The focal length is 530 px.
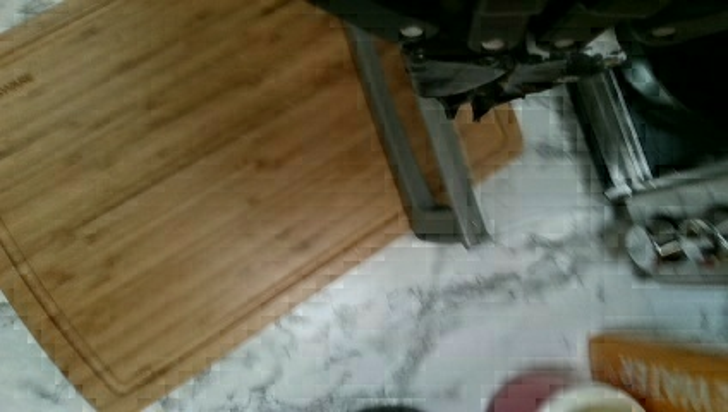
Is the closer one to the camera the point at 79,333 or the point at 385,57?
the point at 79,333

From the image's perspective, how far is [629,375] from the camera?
1.335ft

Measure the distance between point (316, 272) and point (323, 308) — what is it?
3.5cm

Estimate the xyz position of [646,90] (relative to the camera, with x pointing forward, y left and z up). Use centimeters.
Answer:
(43.4, -22.4, 9.0)

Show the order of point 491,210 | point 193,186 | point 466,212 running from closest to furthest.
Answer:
1. point 466,212
2. point 193,186
3. point 491,210

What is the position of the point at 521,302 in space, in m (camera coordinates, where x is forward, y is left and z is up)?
(0.460, -0.129, -0.089)

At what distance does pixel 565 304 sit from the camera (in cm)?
46.7

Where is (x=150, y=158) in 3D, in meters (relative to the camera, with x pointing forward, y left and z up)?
(0.411, 0.171, 0.032)

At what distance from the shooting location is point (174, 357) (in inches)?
15.72

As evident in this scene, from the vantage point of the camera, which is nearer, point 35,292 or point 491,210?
point 35,292

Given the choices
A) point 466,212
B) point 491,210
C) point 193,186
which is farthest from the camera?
point 491,210

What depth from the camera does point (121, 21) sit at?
0.419 m

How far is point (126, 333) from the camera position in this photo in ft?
1.298

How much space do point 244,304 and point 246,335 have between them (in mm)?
24

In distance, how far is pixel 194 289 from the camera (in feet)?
1.330

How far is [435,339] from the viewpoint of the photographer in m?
0.443

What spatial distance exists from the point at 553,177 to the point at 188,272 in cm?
32.2

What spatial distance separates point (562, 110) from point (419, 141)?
0.143 metres

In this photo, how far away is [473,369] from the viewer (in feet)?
1.460

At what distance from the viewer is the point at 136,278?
400mm

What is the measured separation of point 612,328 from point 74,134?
47.3cm

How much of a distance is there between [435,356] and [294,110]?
234 mm
